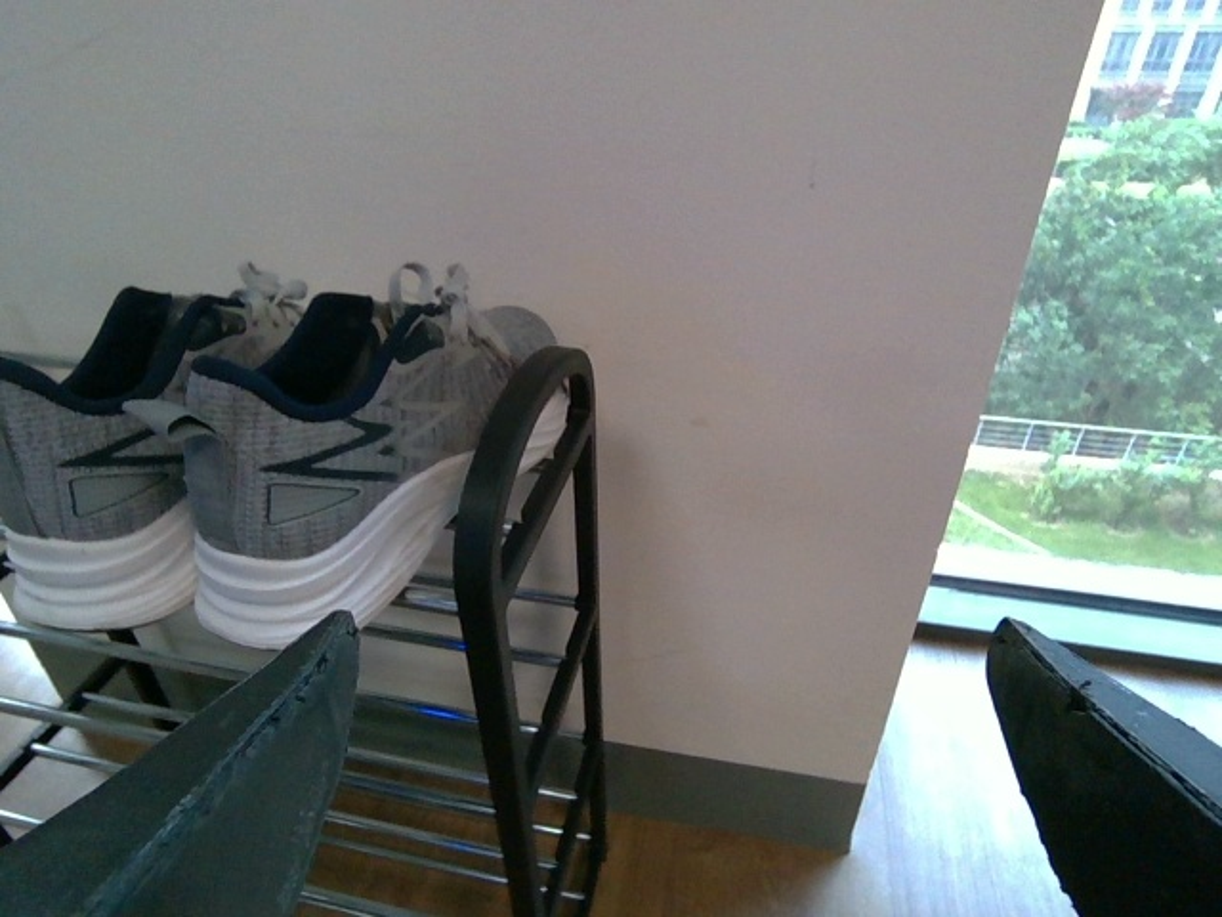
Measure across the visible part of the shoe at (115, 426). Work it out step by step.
Actual size ≈ 14.6 cm
Opposite edges: (40, 623), (166, 295)
Size in the image = √((166 - 40)² + (623 - 295)²) = 351 px
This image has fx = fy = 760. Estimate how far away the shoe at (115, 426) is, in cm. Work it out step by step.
Distance from the camera = focal length · actual size / size in the image = 760 · 14.6 / 351 = 31.6 cm
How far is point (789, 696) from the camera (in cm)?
64.7
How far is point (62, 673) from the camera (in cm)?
84.3
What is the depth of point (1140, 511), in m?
1.037
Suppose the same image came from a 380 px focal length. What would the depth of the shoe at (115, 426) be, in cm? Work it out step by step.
Distance from the camera = focal length · actual size / size in the image = 380 · 14.6 / 351 = 15.8 cm
